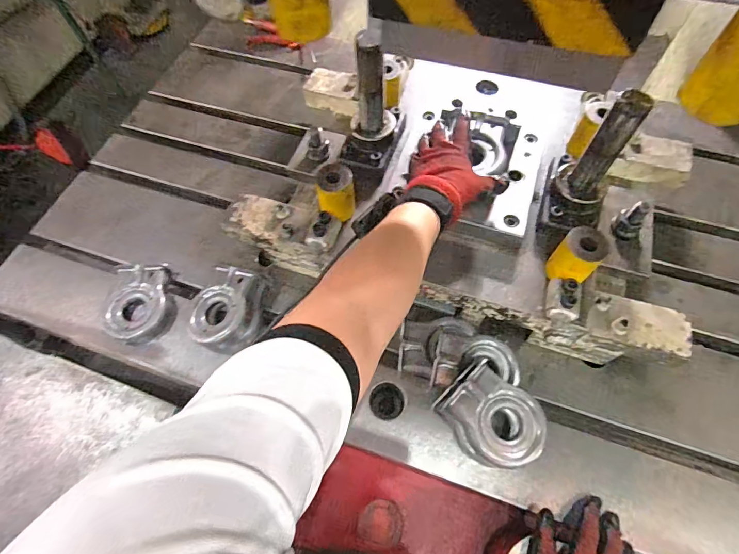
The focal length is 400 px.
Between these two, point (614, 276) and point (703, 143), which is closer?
point (614, 276)

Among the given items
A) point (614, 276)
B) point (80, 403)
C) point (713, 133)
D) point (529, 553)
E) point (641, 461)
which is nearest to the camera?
point (529, 553)

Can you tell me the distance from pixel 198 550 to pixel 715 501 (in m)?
0.631

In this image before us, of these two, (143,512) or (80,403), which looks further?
(80,403)

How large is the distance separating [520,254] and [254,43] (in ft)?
2.714

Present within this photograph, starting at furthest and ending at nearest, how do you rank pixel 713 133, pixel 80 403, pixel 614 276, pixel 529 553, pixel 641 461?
1. pixel 80 403
2. pixel 713 133
3. pixel 614 276
4. pixel 641 461
5. pixel 529 553

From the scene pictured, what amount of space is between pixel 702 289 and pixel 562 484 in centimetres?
37.4

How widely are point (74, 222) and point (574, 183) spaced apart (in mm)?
867

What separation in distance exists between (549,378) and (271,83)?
2.672ft

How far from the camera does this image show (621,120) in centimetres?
44.7

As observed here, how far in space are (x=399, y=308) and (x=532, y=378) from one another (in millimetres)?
347

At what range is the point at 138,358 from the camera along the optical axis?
24.56 inches

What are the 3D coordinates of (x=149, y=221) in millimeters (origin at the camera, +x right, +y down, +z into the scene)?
(-411, -105, 750)

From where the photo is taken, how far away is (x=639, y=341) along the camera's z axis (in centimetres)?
51.1

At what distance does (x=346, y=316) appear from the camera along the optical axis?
11.74 inches

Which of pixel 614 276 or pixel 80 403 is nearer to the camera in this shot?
pixel 614 276

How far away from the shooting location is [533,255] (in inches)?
21.57

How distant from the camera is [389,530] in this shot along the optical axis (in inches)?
20.31

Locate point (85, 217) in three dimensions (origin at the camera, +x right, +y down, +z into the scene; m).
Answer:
(-0.540, -0.113, 0.765)

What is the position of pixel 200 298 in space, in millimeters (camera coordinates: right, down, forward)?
(-260, 34, 617)

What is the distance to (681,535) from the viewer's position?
1.617 feet

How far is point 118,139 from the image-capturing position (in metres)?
0.838

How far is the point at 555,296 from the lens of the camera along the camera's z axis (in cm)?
49.4
